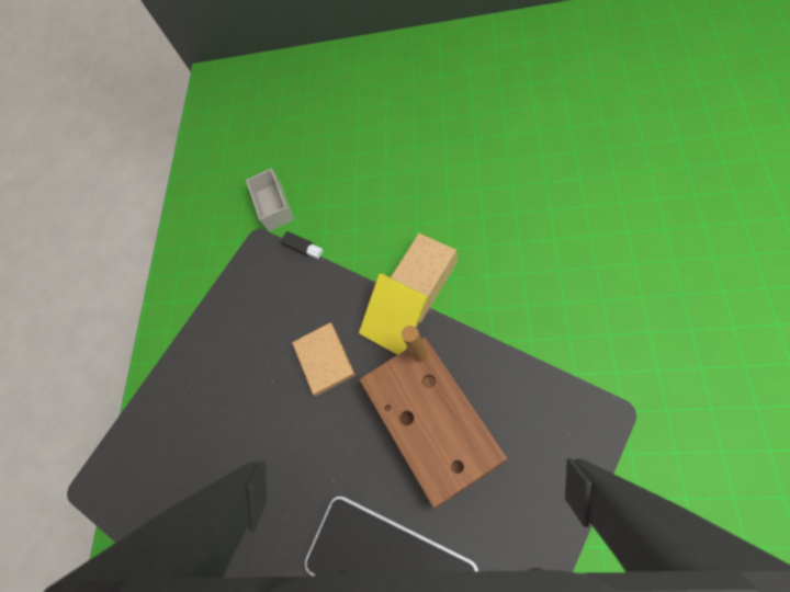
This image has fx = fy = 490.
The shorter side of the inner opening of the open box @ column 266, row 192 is 3 centimetres.
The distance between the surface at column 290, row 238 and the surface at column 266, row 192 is 9 centimetres.
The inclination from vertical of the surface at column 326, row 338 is 90 degrees.
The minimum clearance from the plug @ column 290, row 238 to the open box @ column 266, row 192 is 2 centimetres.
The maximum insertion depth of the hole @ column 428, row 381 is 1 centimetre.
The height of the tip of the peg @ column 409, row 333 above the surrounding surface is 7 centimetres.
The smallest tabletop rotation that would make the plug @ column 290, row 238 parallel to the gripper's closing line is 30 degrees.
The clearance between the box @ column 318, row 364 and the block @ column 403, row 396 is 2 centimetres.
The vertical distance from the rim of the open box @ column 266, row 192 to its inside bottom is 3 centimetres.
